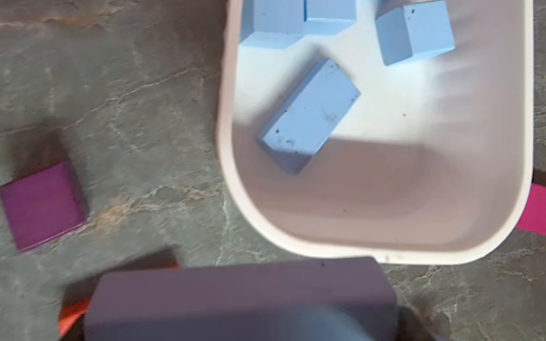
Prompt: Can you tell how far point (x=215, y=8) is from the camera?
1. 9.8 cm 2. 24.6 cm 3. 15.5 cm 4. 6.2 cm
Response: 2. 24.6 cm

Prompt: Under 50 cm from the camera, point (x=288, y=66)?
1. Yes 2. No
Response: 1. Yes

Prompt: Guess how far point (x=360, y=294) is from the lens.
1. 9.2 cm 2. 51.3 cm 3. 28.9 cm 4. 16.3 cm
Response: 1. 9.2 cm

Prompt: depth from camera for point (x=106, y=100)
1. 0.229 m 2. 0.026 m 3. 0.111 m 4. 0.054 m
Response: 1. 0.229 m

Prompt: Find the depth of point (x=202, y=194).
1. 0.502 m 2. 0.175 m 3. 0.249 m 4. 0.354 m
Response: 3. 0.249 m

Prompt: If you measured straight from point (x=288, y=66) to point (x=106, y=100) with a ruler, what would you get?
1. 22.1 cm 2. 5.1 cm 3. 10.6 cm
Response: 3. 10.6 cm

